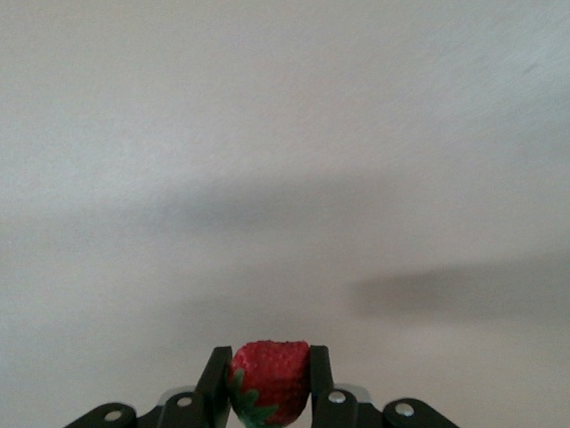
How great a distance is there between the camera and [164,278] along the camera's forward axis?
10.22 inches

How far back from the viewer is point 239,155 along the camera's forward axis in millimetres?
229

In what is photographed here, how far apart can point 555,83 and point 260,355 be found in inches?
7.21

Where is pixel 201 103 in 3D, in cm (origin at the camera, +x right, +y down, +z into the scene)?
(-4.9, -6.4, 23.0)

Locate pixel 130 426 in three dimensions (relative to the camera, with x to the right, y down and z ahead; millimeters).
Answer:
(-43, 59, 107)

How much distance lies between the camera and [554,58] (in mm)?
180

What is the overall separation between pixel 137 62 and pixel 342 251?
6.52 inches

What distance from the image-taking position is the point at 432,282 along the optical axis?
0.212 meters

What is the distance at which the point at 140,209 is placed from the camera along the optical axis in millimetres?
255

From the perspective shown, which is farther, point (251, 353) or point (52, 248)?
point (52, 248)

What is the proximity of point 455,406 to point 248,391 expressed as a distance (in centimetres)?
15.4

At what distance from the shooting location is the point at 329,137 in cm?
21.4

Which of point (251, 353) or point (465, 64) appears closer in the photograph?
point (251, 353)

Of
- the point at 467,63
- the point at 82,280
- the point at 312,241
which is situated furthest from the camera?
the point at 82,280

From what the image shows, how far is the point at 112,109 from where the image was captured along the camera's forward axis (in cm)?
24.6

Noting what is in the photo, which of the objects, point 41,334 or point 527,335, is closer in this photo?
point 527,335

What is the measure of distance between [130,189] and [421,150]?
0.180 meters

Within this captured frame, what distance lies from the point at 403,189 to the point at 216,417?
0.472 feet

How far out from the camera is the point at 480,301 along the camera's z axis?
20.7 centimetres

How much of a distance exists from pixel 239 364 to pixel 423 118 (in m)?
0.149

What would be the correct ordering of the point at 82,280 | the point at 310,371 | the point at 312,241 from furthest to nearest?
1. the point at 82,280
2. the point at 312,241
3. the point at 310,371

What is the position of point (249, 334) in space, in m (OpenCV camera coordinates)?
(-0.023, 0.078, 0.249)

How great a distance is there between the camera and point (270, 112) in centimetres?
22.0
